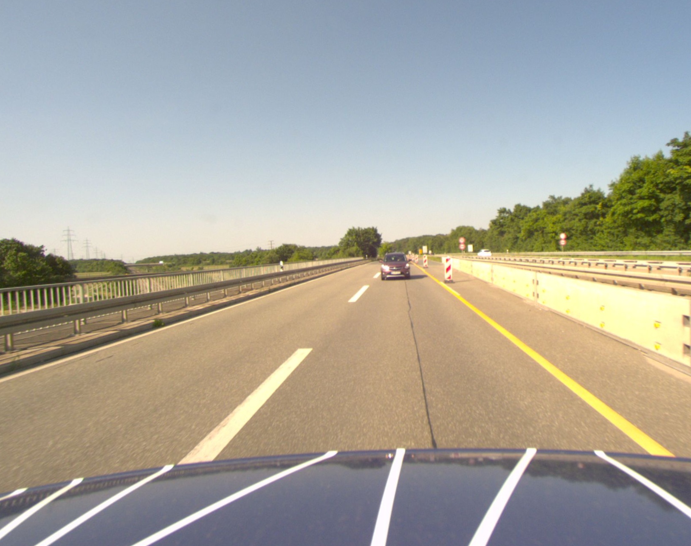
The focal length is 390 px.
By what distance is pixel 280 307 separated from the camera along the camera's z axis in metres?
13.1

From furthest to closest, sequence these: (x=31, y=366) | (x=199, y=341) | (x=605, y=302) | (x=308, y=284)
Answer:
1. (x=308, y=284)
2. (x=199, y=341)
3. (x=31, y=366)
4. (x=605, y=302)

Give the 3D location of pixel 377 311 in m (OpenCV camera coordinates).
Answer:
(0.95, 1.07, 10.77)

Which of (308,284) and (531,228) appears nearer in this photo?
(308,284)

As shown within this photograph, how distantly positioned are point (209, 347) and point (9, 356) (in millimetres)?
3009

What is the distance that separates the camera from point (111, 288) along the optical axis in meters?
10.9

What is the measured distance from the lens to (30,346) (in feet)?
27.8

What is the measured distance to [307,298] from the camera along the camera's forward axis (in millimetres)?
15272

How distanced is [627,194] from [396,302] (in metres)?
31.6

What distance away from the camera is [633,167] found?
1260 inches

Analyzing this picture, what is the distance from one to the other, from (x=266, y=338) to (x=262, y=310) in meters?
4.28

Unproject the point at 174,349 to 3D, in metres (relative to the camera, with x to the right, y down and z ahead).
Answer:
(-3.06, 1.40, 7.75)

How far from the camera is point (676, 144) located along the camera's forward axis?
26344 millimetres

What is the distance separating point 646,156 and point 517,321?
36.2 m

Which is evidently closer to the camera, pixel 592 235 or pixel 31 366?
pixel 31 366

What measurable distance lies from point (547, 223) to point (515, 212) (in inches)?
779

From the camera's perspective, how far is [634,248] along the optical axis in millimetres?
33560

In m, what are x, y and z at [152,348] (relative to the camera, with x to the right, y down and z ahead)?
(-3.54, 1.41, 7.97)

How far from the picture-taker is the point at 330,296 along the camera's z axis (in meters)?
15.3

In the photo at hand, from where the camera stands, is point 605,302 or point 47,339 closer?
point 605,302

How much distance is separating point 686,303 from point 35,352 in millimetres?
13905

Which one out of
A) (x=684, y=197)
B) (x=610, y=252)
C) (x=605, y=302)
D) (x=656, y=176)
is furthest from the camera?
(x=610, y=252)

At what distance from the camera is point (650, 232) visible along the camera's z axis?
31.9 meters
